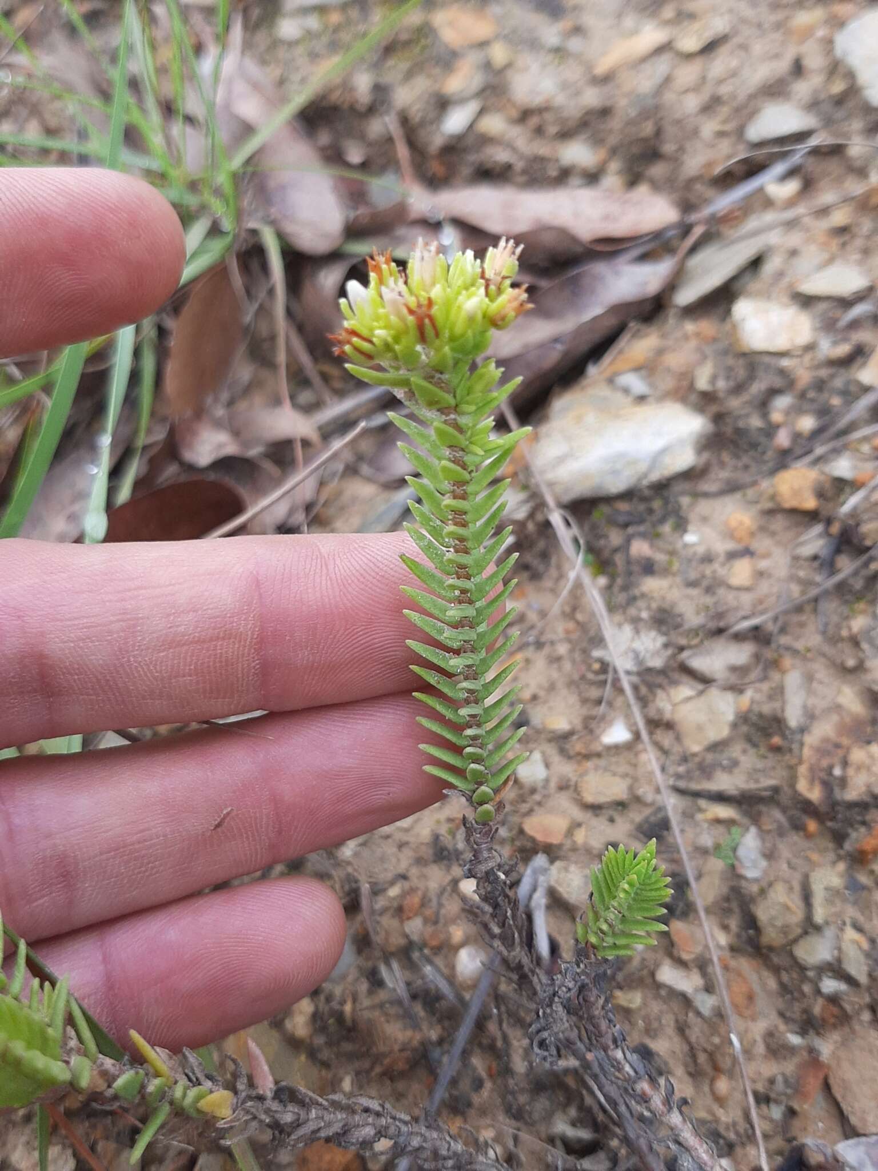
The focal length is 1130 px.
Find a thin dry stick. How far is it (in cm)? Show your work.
Pixel: (284, 486)
Opposite edges: (203, 540), (364, 427)
Size in pixels = sqrt((364 - 203)**2 + (540 - 427)**2) = 197 px
Real size ~ 2.5 cm
Depth = focal length * real size / size in pixels = 1130 * 2.5 / 197 = 14.3 cm
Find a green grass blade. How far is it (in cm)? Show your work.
Pixel: (110, 422)
Opposite edges: (89, 544), (129, 326)
Size in pixels = sqrt((129 - 89)**2 + (544 - 326)**2) = 222 px
Real size ~ 3.0 cm
Depth = focal length * real size / size in pixels = 1130 * 3.0 / 222 = 15.3 cm
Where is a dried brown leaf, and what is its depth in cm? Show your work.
Pixel: (550, 213)
Opposite edges: (412, 206), (677, 218)
Size in pixels = sqrt((677 - 412)**2 + (218 - 206)**2) = 265 px
Real size ~ 3.6 cm
Depth = focal length * real size / size in pixels = 1130 * 3.6 / 265 = 15.4 cm
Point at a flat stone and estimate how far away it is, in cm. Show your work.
Pixel: (615, 444)
Opposite edges: (530, 453), (709, 432)
Size in pixels = sqrt((709 - 530)**2 + (453 - 432)**2) = 180 px
Real size ~ 2.2 cm
Depth = focal length * real size / size in pixels = 1130 * 2.2 / 180 = 13.8 cm
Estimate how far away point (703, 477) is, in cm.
13.8
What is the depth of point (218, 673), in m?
0.120
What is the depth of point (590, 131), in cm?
15.9
